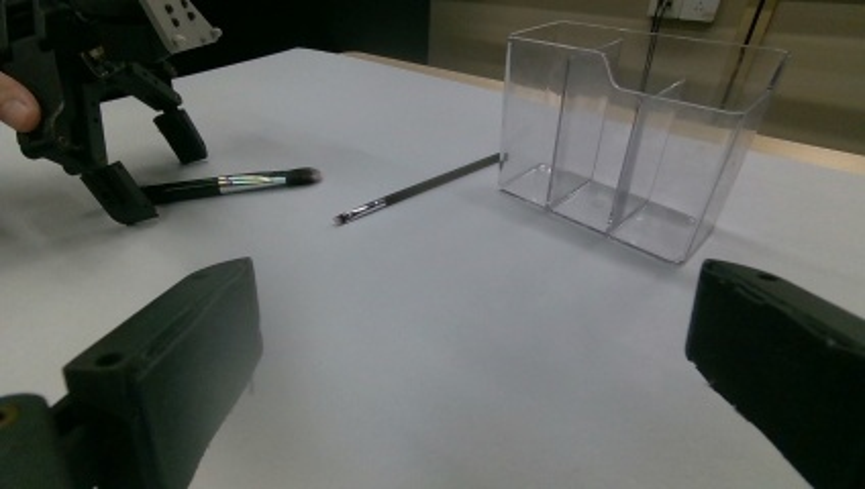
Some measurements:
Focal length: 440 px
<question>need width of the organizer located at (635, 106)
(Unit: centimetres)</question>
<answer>Looks like 12.9 cm.</answer>
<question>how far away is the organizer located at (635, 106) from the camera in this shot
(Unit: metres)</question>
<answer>The organizer located at (635, 106) sits about 0.214 m away.</answer>
